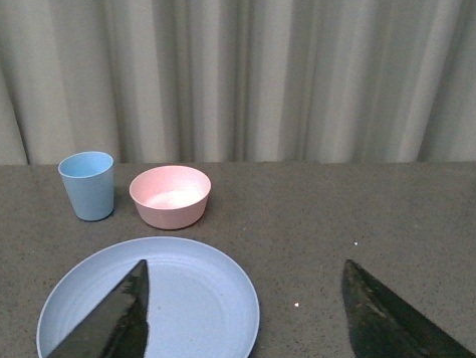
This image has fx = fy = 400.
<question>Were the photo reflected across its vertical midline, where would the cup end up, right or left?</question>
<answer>right</answer>
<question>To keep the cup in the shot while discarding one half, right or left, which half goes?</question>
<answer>right</answer>
